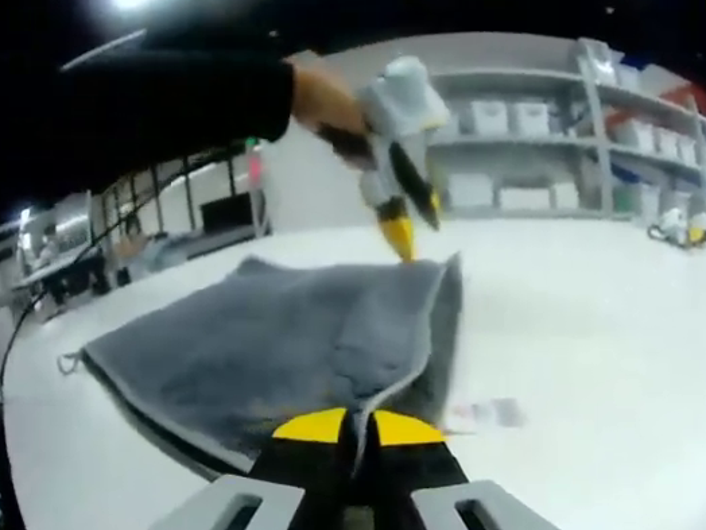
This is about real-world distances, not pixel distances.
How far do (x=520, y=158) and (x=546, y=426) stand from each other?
279.8 cm

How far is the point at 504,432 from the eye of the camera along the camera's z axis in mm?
106

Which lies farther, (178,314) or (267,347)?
(178,314)

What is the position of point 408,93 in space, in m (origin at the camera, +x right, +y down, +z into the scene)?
(0.051, -0.158, 0.226)

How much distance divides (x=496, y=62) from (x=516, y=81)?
0.58 meters

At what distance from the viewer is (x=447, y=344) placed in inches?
6.95

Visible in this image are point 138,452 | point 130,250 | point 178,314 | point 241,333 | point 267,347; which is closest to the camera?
point 138,452

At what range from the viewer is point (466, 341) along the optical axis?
196 mm

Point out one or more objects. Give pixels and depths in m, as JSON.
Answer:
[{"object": "small paper tag", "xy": [487, 413], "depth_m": 0.122}]

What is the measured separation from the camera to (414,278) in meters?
0.30

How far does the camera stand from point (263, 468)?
6.5 centimetres

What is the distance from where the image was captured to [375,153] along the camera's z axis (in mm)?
267

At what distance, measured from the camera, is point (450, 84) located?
1914mm

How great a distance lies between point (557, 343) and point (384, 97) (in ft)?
0.83

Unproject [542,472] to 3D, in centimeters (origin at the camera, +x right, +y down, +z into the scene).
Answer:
(8.0, 8.5, 7.6)

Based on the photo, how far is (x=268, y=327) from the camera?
0.807 ft

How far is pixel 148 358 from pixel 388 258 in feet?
1.32

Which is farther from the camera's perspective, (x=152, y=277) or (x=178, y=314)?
(x=152, y=277)
